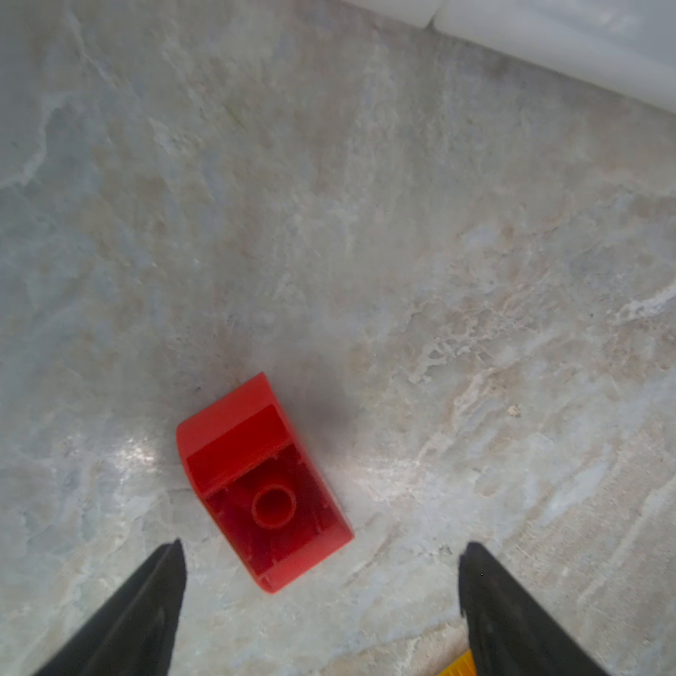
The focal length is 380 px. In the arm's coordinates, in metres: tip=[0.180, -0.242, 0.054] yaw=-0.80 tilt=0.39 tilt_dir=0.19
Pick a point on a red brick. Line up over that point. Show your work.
Red brick: pixel (265, 486)
Going straight down, the gripper lands at: (307, 506)
Error right in the picture: about -0.013 m
Error up in the picture: about 0.008 m
Picture right, in the arm's axes = (cos(yaw), sin(yaw)) = (cos(-0.80), sin(-0.80)) = (0.697, -0.717)
Picture up, in the arm's axes = (-sin(yaw), cos(yaw)) = (0.717, 0.697)
Move = error right * picture right + error up * picture up = -0.013 * (0.697, -0.717) + 0.008 * (0.717, 0.697) = (-0.003, 0.015) m
Goal = tip + move = (0.180, -0.242) + (-0.003, 0.015) = (0.177, -0.227) m
Length of the move = sqrt((-0.003)^2 + 0.015^2) = 0.015 m
Lined up to begin with (within 0.02 m)? 0.015 < 0.02, so yes
